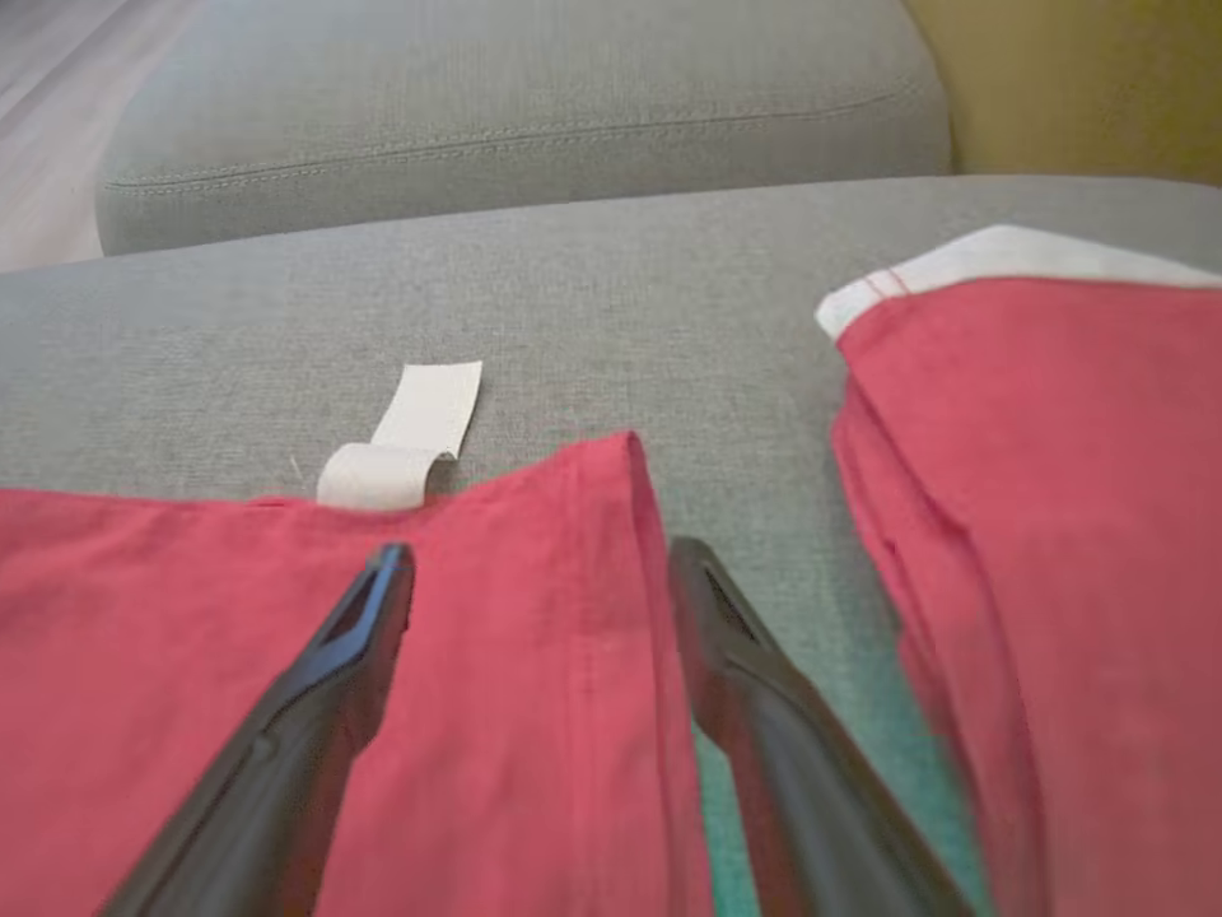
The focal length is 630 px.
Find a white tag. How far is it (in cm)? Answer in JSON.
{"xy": [372, 479], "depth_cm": 14.6}
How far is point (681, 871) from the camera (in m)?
0.10
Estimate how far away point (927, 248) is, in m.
0.20
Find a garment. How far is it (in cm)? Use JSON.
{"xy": [1091, 431], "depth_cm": 9.6}
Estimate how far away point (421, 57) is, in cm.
35.5
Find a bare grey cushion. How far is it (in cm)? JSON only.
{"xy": [332, 112], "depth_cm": 35.4}
